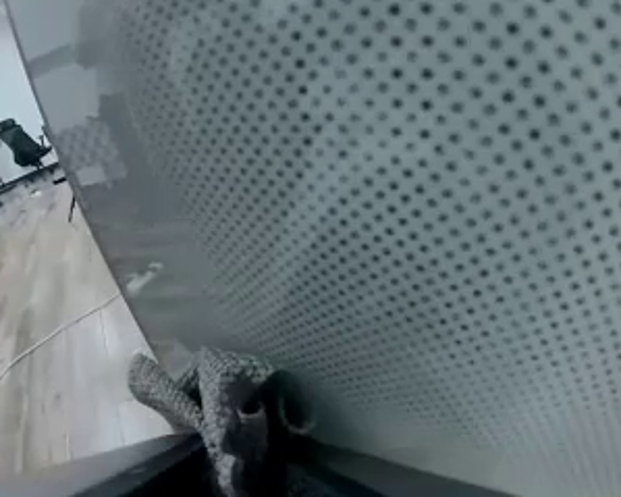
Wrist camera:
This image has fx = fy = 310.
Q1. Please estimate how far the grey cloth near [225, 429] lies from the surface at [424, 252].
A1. ~7.3 centimetres

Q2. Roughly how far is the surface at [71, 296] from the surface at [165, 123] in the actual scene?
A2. ~194.7 centimetres

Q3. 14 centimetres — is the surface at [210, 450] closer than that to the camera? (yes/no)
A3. Yes

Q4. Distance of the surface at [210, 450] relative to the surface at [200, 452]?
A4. ~0.3 centimetres

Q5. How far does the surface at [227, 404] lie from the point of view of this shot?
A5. ~8.5 centimetres

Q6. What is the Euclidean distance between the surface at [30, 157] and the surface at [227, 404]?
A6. ~531.3 centimetres

